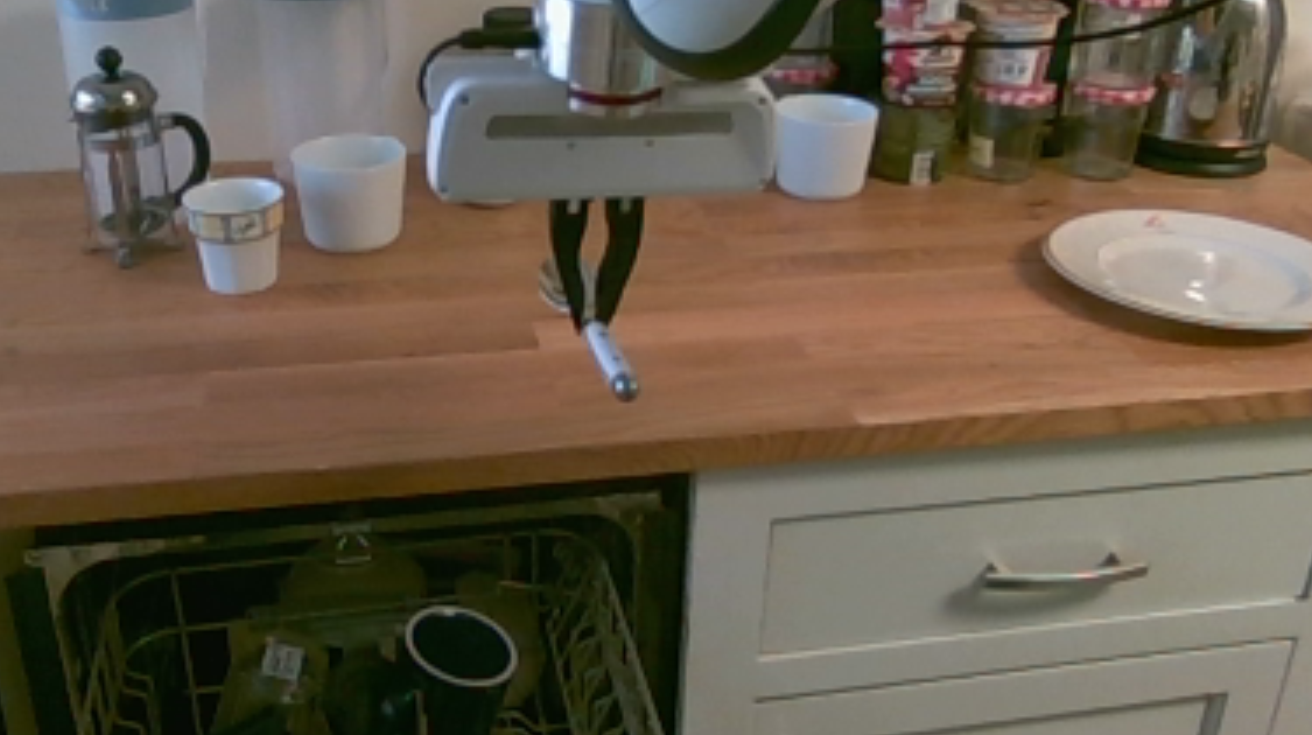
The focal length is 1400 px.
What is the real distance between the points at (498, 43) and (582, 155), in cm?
7.9
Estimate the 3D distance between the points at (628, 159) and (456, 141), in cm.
9.8
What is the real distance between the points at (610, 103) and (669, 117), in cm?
4.4
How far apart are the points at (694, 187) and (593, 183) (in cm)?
6.0
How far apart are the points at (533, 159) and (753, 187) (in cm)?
13.2
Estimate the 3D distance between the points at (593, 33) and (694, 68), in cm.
12.0
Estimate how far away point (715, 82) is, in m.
0.627
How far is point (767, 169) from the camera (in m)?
0.804
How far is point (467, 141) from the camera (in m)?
0.771
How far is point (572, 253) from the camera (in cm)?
82.8
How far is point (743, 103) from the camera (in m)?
0.775
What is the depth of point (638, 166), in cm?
79.3
